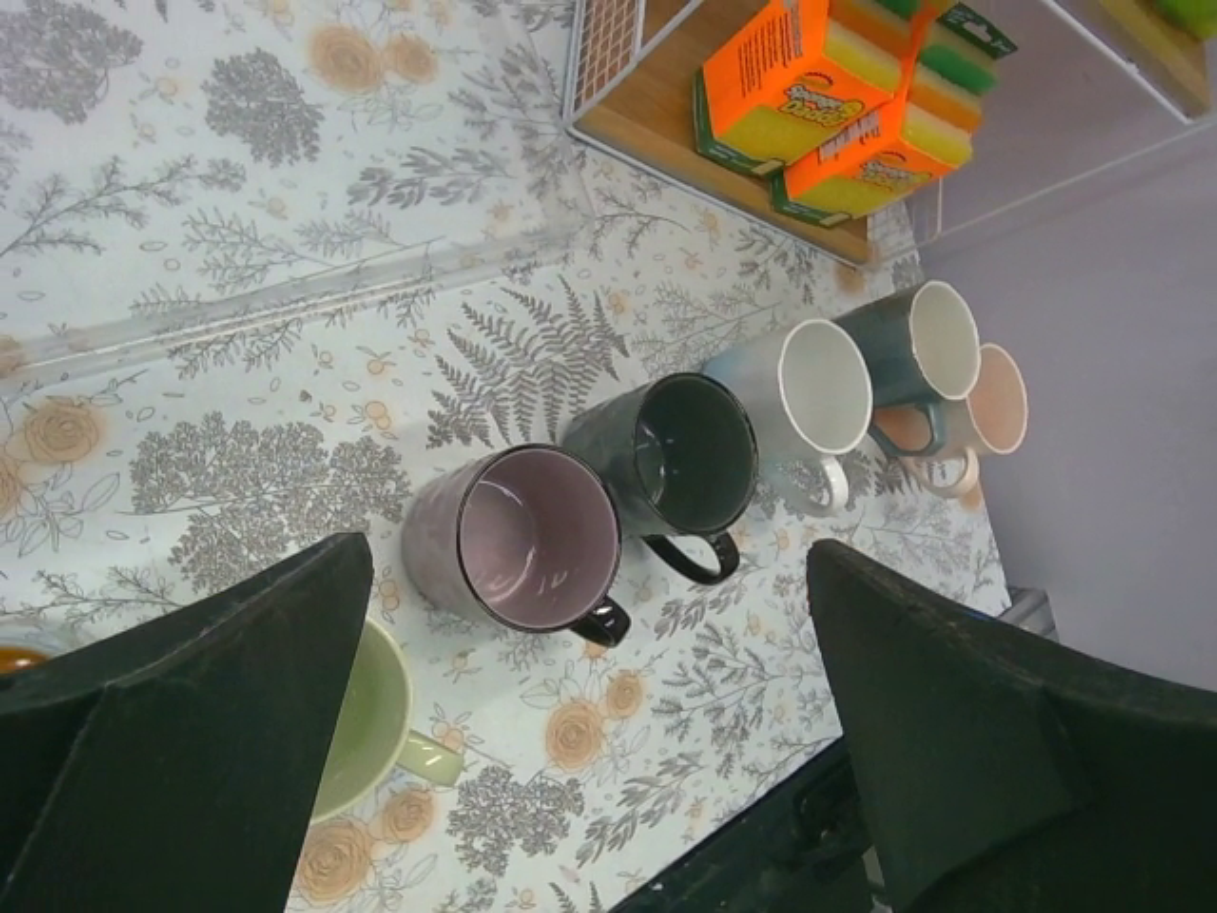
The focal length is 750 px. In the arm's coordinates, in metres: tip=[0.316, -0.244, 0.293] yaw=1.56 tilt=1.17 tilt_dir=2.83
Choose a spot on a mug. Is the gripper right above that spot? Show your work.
Mug: at (514, 537)
Spot straight below the gripper: (282, 586)
Error right in the picture ≈ 0.118 m
Error up in the picture ≈ 0.030 m
Picture right, in the arm's axes = (cos(yaw), sin(yaw)) = (cos(1.56), sin(1.56)) = (0.011, 1.000)
Picture up, in the arm's axes = (-sin(yaw), cos(yaw)) = (-1.000, 0.011)
Move = error right × picture right + error up × picture up = 0.118 × (0.011, 1.000) + 0.030 × (-1.000, 0.011) = (-0.029, 0.118) m
Goal = tip + move = (0.316, -0.244) + (-0.029, 0.118) = (0.287, -0.126) m
Length of the move = √((-0.029)² + 0.118²) = 0.122 m
Lined up (within 0.02 m)? 0.122 ≥ 0.02, so no
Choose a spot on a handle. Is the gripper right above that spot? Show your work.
Handle: at (725, 546)
Spot straight below the gripper: (282, 586)
Error right in the picture ≈ 0.221 m
Error up in the picture ≈ 0.025 m
Picture right, in the arm's axes = (cos(yaw), sin(yaw)) = (cos(1.56), sin(1.56)) = (0.011, 1.000)
Picture up, in the arm's axes = (-sin(yaw), cos(yaw)) = (-1.000, 0.011)
Move = error right × picture right + error up × picture up = 0.221 × (0.011, 1.000) + 0.025 × (-1.000, 0.011) = (-0.023, 0.221) m
Goal = tip + move = (0.316, -0.244) + (-0.023, 0.221) = (0.293, -0.023) m
Length of the move = √((-0.023)² + 0.221²) = 0.222 m
Lined up (within 0.02 m)? 0.222 ≥ 0.02, so no
